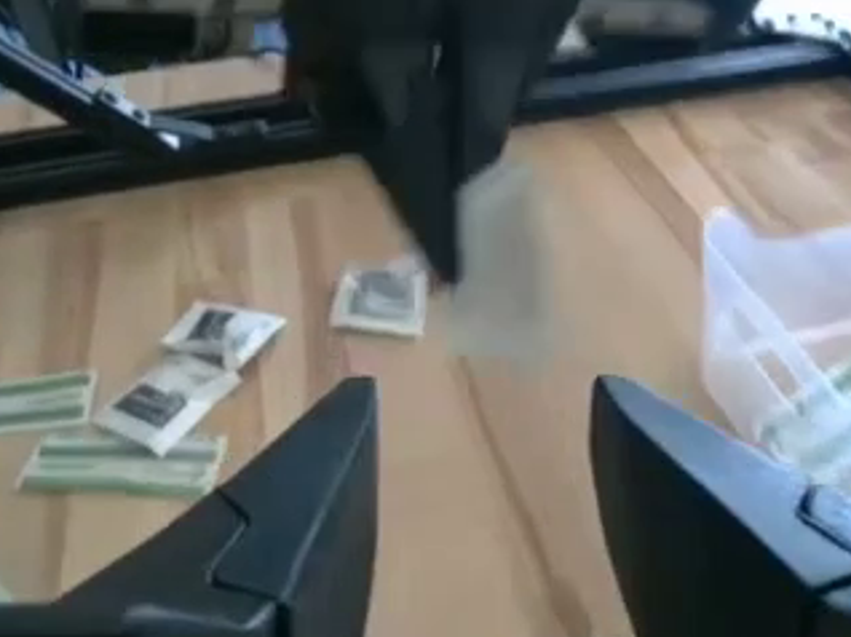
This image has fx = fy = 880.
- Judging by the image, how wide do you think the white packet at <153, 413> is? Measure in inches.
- About 2.1 inches, judging by the image.
